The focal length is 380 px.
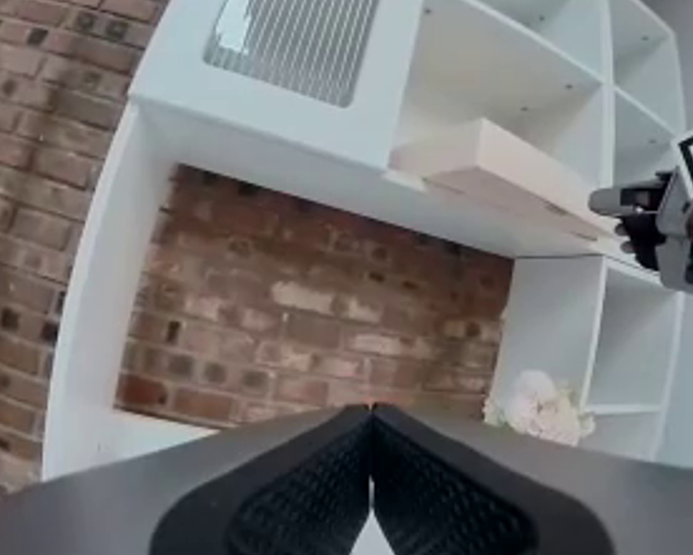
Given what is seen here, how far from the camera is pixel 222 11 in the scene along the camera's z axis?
14.15 inches

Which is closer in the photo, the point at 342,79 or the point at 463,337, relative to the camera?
the point at 342,79

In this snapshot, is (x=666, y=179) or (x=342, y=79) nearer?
(x=666, y=179)

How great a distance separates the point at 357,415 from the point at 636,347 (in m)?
0.852

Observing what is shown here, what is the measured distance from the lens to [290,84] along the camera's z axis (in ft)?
1.271

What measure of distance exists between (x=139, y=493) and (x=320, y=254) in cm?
66.6

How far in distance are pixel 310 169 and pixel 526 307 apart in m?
0.502

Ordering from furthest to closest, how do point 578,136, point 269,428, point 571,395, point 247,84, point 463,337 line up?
point 463,337, point 578,136, point 571,395, point 247,84, point 269,428

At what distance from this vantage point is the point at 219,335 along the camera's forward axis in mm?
683

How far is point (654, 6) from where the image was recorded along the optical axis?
93.9 cm

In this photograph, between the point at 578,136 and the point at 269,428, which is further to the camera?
the point at 578,136

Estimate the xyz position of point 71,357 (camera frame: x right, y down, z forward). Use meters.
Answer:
(-0.284, 0.091, 0.353)

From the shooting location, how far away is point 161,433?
0.583m

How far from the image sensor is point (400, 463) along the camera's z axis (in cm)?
9.9

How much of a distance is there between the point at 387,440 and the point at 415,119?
70.3 cm

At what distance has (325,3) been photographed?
39.3 centimetres

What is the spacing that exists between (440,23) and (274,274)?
53.1 cm

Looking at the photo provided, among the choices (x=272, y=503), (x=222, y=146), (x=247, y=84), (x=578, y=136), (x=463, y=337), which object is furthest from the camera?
(x=463, y=337)

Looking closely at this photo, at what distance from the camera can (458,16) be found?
19.45 inches

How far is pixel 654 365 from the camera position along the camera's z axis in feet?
2.121

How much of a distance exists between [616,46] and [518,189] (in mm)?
769

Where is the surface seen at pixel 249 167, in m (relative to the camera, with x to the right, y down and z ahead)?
(-0.143, -0.159, 0.529)

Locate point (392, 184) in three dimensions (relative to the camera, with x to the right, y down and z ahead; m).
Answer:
(0.057, -0.114, 0.453)
